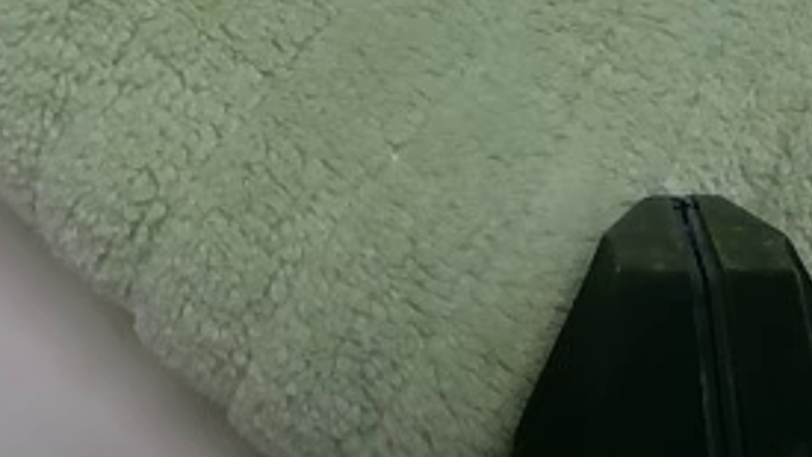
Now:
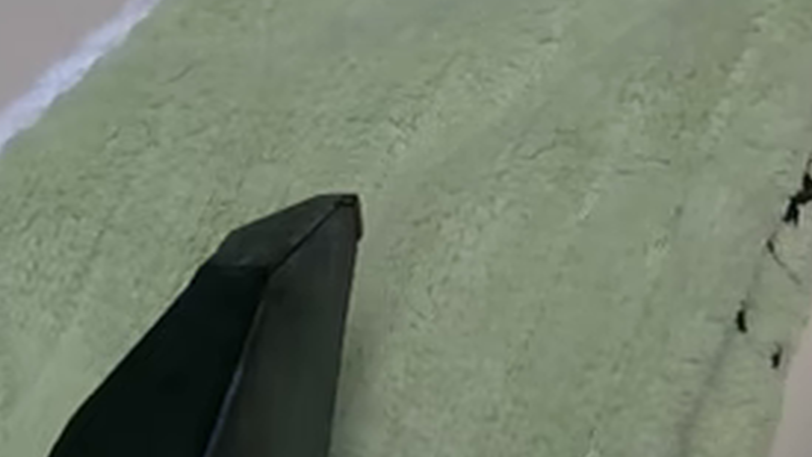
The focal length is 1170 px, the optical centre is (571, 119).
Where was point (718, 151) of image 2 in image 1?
out of view
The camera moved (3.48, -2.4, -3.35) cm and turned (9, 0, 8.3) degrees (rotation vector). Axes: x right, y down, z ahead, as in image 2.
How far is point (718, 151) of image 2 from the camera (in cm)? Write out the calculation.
Same point in image 1: out of view, so can't triangulate
Depth by eye ≈ 17.7 cm
